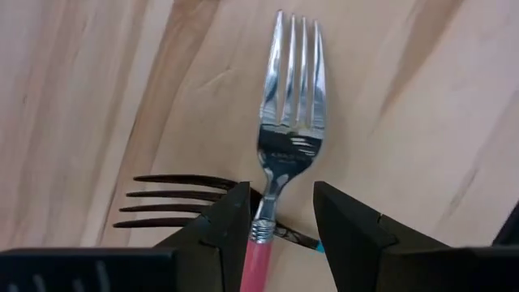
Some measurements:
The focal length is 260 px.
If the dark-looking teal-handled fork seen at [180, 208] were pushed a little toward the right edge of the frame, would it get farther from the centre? no
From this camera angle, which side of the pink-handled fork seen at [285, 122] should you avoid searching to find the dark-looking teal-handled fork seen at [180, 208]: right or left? right
